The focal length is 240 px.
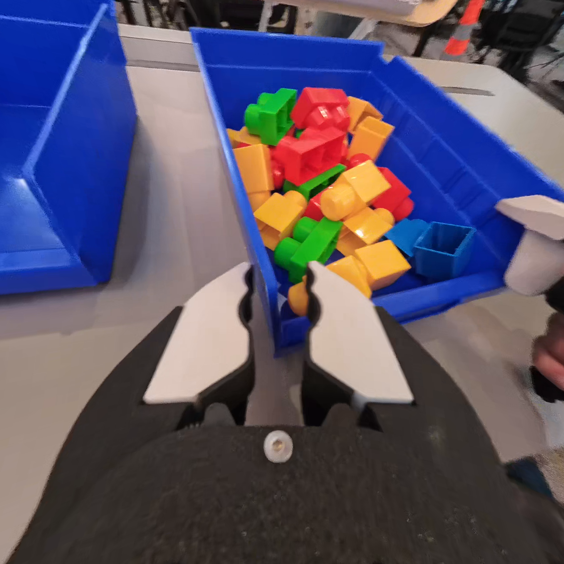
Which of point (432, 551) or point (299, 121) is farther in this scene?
point (299, 121)

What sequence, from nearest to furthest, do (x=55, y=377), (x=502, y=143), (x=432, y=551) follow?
(x=432, y=551) < (x=55, y=377) < (x=502, y=143)

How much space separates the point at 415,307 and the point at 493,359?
114mm

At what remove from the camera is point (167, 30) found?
471 millimetres

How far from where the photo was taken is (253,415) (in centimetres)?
16.0

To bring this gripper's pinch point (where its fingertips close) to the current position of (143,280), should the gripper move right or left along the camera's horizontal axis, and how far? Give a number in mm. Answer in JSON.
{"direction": "left", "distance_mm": 115}

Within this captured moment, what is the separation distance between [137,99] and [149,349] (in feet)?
1.35

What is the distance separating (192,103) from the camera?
347 mm

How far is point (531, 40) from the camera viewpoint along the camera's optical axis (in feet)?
6.62

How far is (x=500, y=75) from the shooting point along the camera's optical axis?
0.59m

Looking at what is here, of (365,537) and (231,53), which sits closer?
(365,537)

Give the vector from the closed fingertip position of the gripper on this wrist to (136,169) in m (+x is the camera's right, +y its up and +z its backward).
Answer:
(-0.160, 0.115, -0.120)

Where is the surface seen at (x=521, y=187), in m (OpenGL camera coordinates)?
(0.178, 0.070, -0.176)

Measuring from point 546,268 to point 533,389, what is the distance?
10.9 centimetres

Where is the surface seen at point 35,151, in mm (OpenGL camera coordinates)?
(-118, 62, -113)

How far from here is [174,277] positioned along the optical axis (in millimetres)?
203

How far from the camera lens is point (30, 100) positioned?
0.28m

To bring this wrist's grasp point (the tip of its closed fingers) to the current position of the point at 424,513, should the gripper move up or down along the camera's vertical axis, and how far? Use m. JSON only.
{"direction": "down", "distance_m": 0.049}

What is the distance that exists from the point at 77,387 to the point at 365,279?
0.22 metres

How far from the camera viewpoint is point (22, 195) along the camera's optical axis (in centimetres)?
22.2

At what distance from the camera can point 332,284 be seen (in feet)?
0.35

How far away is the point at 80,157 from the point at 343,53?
0.940 ft

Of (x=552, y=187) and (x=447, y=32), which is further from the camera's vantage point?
(x=447, y=32)

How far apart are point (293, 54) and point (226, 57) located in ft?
0.24

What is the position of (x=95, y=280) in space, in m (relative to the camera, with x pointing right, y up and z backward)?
(-0.131, 0.001, -0.167)

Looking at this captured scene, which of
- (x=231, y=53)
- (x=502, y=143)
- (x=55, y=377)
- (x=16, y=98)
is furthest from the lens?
(x=16, y=98)

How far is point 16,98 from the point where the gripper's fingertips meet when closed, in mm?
402
